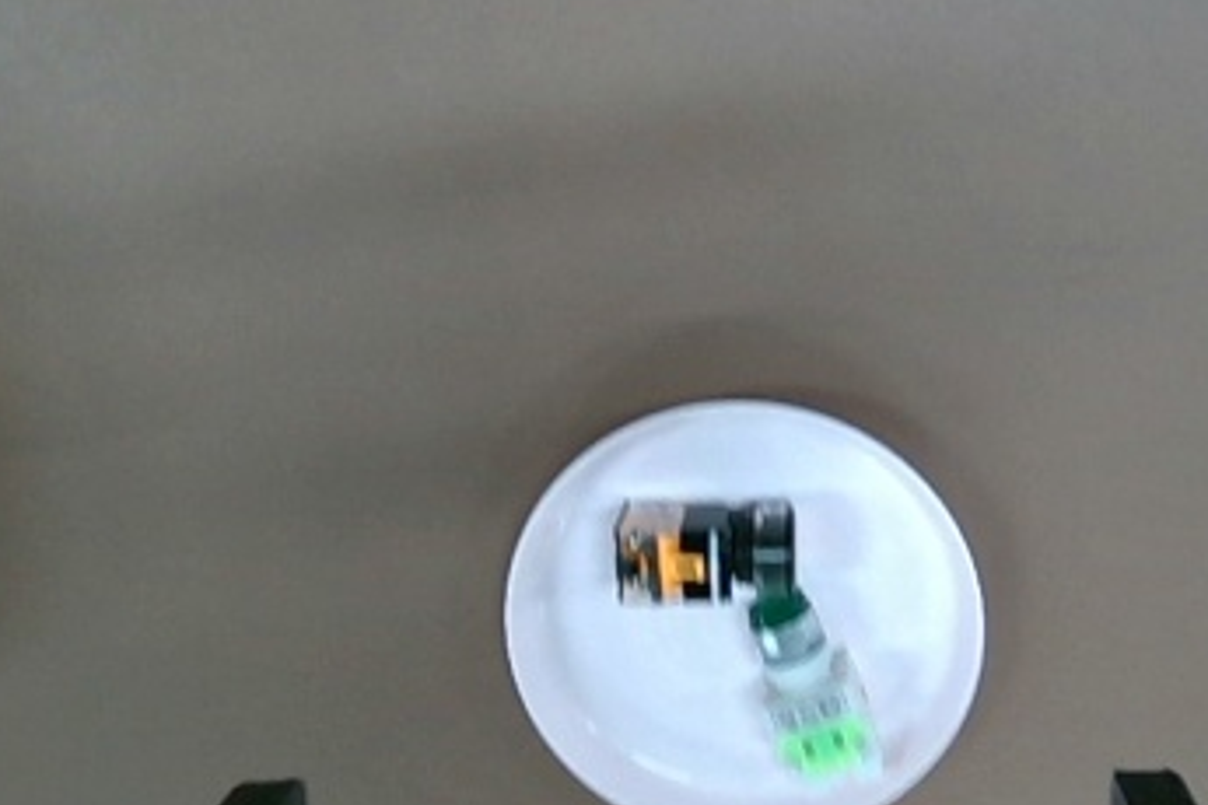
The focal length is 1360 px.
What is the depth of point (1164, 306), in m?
0.504
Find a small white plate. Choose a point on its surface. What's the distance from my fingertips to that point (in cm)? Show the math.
Where the fingertips would meet: pixel (709, 799), depth ≈ 16.4 cm
Small white plate: pixel (639, 694), depth ≈ 54.1 cm
Ahead = object depth - fingertip depth = 54.1 - 16.4 = 37.7 cm
Right of the fingertips ≈ -5.3 cm
Down from the fingertips ≈ 9.5 cm
Distance = √(ahead² + right² + down²) = √(37.7² + (-5.3)² + 9.5²) = 39.2 cm
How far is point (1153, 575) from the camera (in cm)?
53.0
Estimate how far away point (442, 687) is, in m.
0.549
